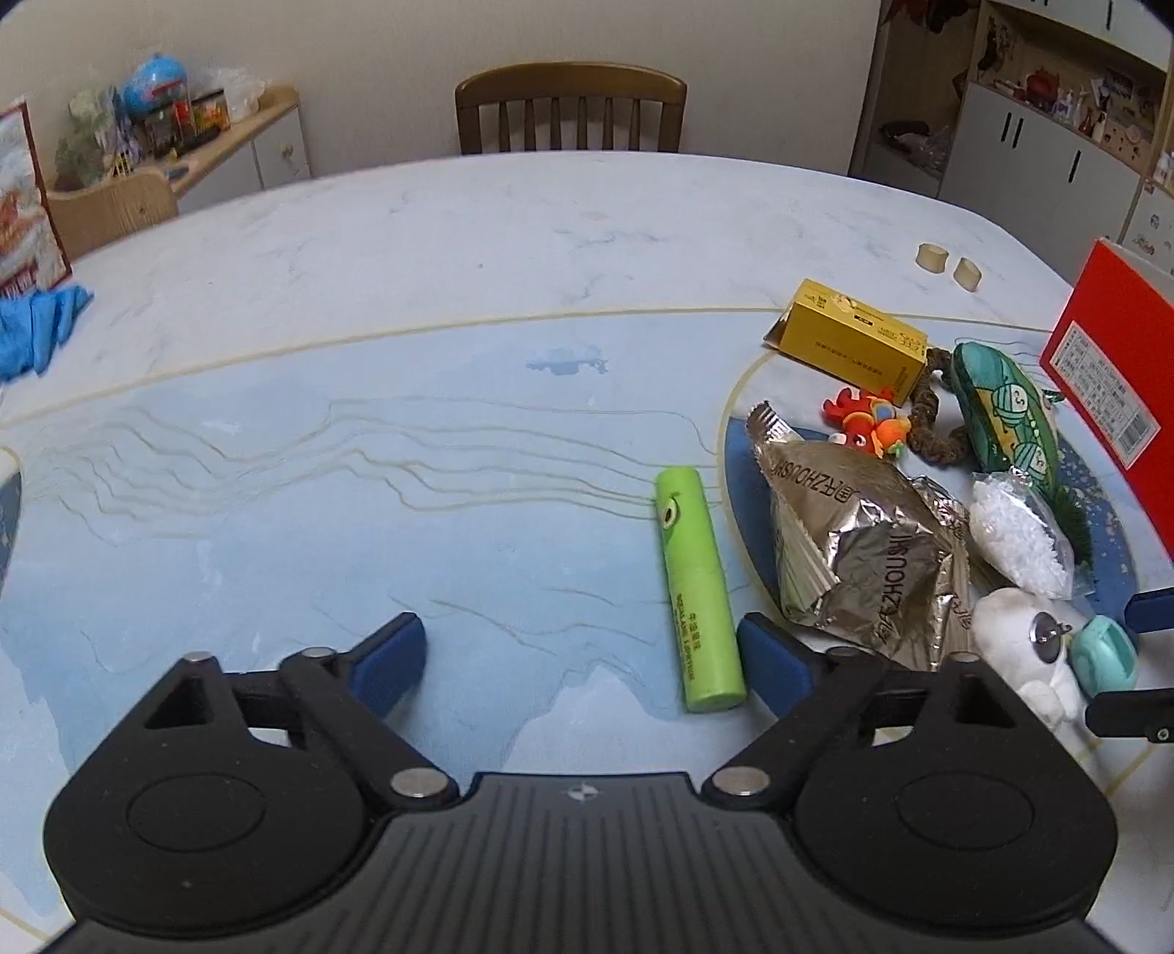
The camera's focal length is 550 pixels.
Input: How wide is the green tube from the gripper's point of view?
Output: 1.7 cm.
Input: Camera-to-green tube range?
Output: 14.1 cm.
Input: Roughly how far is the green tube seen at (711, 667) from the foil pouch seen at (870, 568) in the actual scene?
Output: 5.1 cm.
